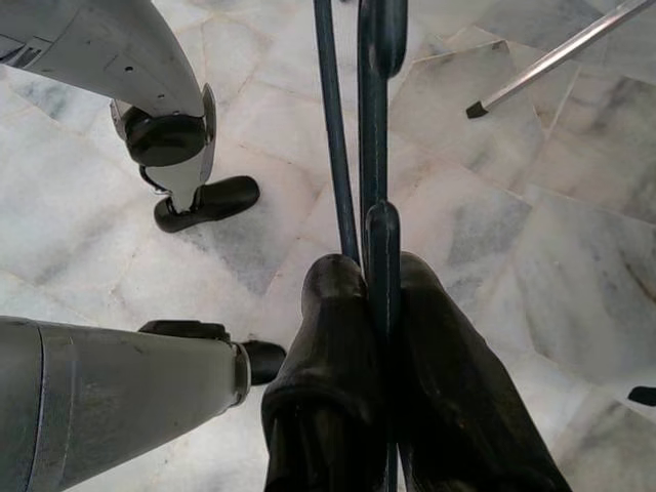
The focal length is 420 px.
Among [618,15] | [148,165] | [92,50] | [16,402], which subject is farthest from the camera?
[618,15]

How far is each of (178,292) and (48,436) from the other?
0.578 metres

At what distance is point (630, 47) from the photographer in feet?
2.951

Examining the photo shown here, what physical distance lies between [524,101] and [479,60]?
0.421ft

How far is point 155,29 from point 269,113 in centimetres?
53.1

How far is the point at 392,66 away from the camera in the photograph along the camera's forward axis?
0.062 meters

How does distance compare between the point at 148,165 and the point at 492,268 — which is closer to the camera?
the point at 148,165

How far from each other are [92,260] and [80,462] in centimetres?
64.0

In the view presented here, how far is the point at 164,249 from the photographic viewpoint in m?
0.753

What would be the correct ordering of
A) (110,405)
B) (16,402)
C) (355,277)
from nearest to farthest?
(355,277)
(16,402)
(110,405)

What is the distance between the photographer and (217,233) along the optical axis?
0.762 metres

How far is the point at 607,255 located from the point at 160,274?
0.824 metres

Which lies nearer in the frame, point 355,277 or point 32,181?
point 355,277

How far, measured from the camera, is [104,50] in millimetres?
279

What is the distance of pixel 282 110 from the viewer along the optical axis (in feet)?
2.716

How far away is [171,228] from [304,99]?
362mm

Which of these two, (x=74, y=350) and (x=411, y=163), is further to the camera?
(x=411, y=163)

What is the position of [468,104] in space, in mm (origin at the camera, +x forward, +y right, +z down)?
(843, 284, -279)

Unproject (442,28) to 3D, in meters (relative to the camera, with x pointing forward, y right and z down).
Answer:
(0.891, 0.243, -0.459)

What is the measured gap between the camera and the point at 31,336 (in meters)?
0.179

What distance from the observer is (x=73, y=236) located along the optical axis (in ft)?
2.484

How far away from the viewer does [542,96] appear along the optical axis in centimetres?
85.6

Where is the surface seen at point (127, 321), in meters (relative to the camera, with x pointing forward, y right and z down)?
(0.720, -0.351, 0.139)
